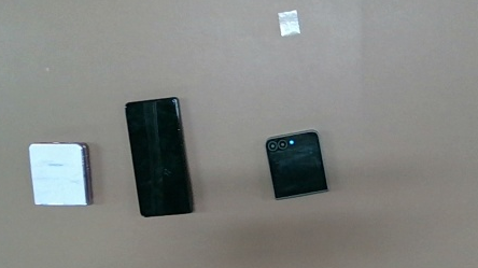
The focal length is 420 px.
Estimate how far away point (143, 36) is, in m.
0.54
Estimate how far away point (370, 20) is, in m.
0.53
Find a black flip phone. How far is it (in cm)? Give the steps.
Position in the image: (155, 128)
Opposite edges: (151, 100), (167, 214)
Apparent span = √((167 - 151)² + (214 - 100)²) = 115 px
Physical span ≈ 15.6 cm
Distance from the camera = focal length × physical span / apparent span = 420 × 15.6 / 115 = 57.0 cm
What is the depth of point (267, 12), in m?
0.53
